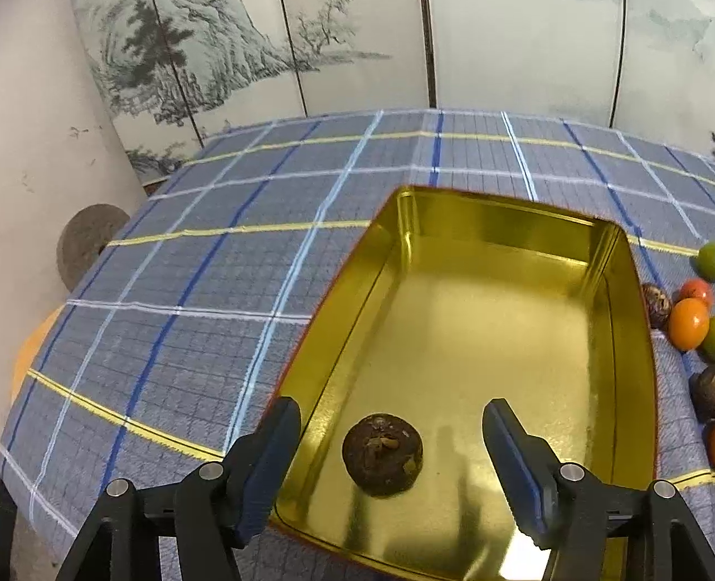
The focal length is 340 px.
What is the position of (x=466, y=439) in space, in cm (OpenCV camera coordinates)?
(5.8, 8.0, 16.5)

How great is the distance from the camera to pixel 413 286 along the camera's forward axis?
0.801ft

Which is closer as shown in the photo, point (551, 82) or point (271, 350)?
point (271, 350)

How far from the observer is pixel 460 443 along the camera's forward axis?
16.4 centimetres

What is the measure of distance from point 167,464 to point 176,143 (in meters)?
1.48

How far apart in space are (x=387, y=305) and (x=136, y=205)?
5.894 feet

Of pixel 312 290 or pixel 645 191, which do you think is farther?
pixel 645 191

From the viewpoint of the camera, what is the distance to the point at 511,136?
0.41 meters

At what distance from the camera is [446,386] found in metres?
0.19

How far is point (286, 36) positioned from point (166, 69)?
0.53 meters

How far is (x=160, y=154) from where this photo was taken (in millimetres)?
1313

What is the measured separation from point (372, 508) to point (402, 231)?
0.664 ft

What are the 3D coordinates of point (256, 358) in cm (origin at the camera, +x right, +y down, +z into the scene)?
(-7.1, 4.6, 22.9)

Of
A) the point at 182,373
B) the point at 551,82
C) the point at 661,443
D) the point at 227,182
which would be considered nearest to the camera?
the point at 661,443

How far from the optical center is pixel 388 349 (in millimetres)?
213

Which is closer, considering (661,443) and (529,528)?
(529,528)

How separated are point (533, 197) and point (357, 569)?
34.5cm

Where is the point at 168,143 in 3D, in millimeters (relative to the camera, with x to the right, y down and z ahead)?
(-856, -663, 1260)

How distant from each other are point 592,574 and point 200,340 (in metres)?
0.27

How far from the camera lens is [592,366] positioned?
0.17 meters

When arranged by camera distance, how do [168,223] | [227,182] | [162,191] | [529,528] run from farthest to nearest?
[162,191]
[227,182]
[168,223]
[529,528]

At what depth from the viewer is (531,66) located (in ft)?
2.09

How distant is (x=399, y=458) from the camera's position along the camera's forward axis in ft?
0.47
